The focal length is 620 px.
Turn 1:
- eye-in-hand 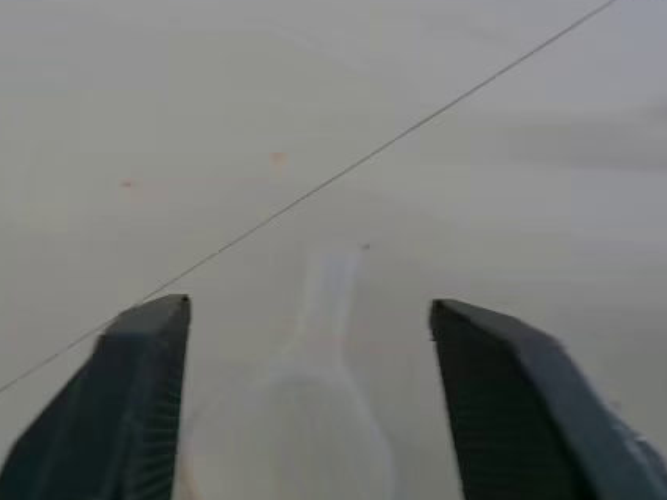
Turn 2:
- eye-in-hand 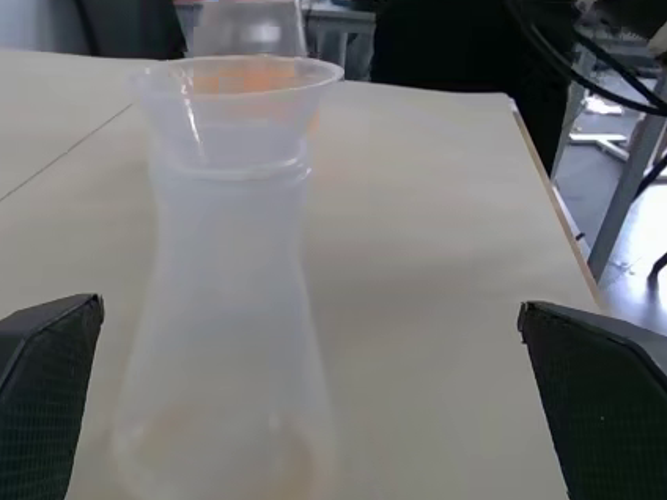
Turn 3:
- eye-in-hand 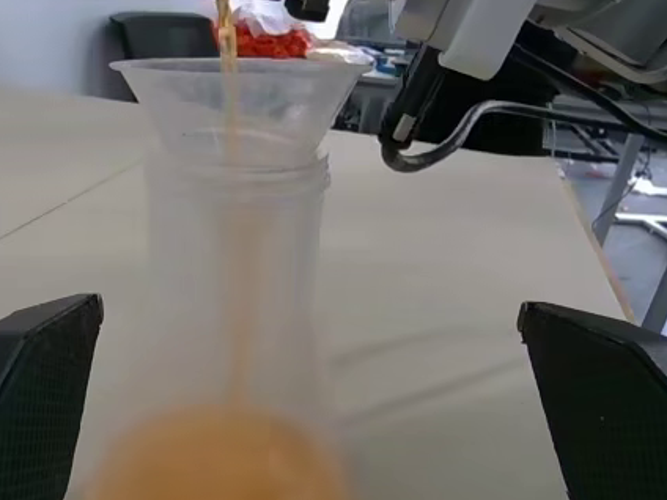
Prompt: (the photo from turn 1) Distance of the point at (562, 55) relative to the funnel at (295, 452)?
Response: 38.2 cm

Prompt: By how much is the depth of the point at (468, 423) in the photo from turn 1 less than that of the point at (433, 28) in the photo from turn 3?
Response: 7.1 cm

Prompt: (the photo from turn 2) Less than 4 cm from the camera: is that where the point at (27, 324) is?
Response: no

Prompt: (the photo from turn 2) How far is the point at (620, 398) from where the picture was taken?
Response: 7.7 cm

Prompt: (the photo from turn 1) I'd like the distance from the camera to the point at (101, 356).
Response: 7.0 cm

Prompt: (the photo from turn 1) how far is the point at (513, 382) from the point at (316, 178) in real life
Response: 21.7 cm

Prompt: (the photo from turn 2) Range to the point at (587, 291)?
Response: 36.0 cm

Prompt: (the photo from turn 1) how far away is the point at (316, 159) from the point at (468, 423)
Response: 22.1 cm

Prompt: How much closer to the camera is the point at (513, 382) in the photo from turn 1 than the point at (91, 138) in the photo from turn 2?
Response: 43.1 cm

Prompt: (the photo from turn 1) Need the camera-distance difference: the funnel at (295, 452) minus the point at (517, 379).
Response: 9.0 cm

